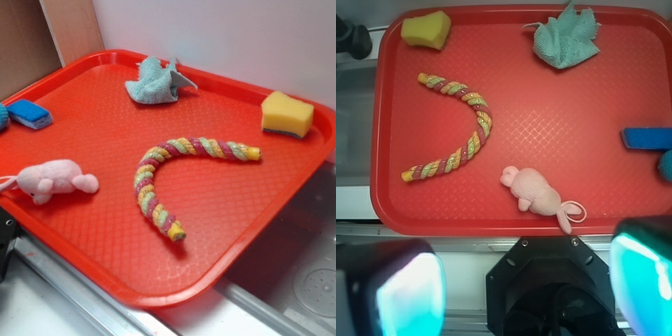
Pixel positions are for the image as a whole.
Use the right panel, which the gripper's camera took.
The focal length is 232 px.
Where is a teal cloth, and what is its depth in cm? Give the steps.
Pixel: (565, 38)
Edge pixels: (556, 18), (580, 63)
Size in the image = √((580 − 556)² + (63 − 18)²) = 51 px
Physical size ≈ 6.7 cm
Depth = focal length × physical size / size in the image = 232 × 6.7 / 51 = 30.5 cm
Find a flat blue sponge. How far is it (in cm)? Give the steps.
Pixel: (650, 138)
Edge pixels: (650, 127), (650, 149)
Size in the image = 149 − 127 = 22 px
Physical size ≈ 2.9 cm
Depth = focal length × physical size / size in the image = 232 × 2.9 / 22 = 30.6 cm
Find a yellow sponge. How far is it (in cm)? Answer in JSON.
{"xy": [427, 29], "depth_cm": 29.0}
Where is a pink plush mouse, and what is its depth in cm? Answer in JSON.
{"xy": [537, 192], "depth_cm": 26.7}
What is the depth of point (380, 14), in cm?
29.8
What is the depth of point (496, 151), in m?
0.297
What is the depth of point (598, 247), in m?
0.288
